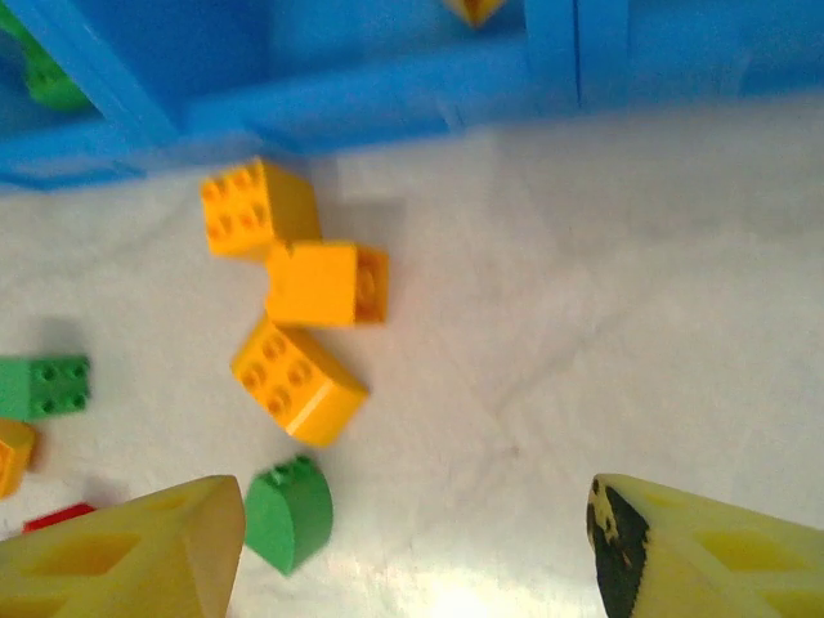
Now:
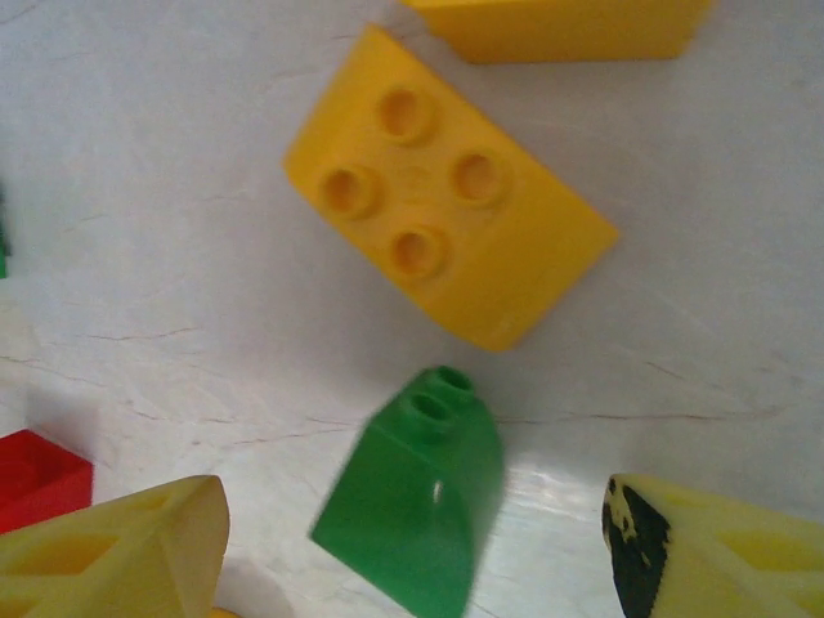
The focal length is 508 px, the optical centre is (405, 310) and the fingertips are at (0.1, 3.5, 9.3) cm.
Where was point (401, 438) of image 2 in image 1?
[269, 486]
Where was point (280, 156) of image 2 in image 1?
[228, 359]
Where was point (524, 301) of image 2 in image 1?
[326, 423]
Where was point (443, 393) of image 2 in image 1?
[294, 466]
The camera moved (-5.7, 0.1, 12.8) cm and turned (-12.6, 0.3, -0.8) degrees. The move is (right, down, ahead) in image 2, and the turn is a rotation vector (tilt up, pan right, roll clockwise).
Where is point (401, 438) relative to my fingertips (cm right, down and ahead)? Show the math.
In image 1: (269, 486)
Lens distortion: small
With the camera's turn undone = (269, 486) rotated by (12.6, -0.3, 0.8) degrees = (271, 366)
Parallax in x = 271 - 401 = -130 px
Pixels from centre = 271 - 405 = -134 px
Depth = (focal length * move right - pixels from centre * move ahead) / parallax = (508 * (-5.7) - (-134) * 12.8) / (-130) = (-2895.6 - (-1715.2)) / (-130) = -1180.4 / (-130) = 9.1 cm
Right of the camera = (x - centre x) * depth / focal length = (401 - 405) * 9.1 / 508 = -0.1 cm
Down from the camera = (y - centre y) * depth / focal length = (438 - 310) * 9.1 / 508 = 2.3 cm
Offset = (right, down, depth) - fingertips = (-0.1, 2.3, 9.1) - (0.1, 3.5, 9.3) = (-0.2, -1.2, -0.2) cm
Between the fingers? maybe
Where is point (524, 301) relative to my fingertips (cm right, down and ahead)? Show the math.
In image 1: (326, 423)
Lens distortion: small
With the camera's turn undone = (326, 423) rotated by (12.6, -0.3, 0.8) degrees = (324, 308)
Parallax in x = 324 - 524 = -200 px
Pixels from centre = 324 - 405 = -81 px
Depth = (focal length * move right - pixels from centre * move ahead) / parallax = (508 * (-5.7) - (-81) * 12.8) / (-200) = (-2895.6 - (-1036.8)) / (-200) = -1858.8 / (-200) = 9.3 cm
Right of the camera = (x - centre x) * depth / focal length = (524 - 405) * 9.3 / 508 = 2.2 cm
Down from the camera = (y - centre y) * depth / focal length = (301 - 310) * 9.3 / 508 = -0.2 cm
Offset = (right, down, depth) - fingertips = (2.2, -0.2, 9.3) - (0.1, 3.5, 9.3) = (2.1, -3.7, 0.0) cm
Between the fingers? no
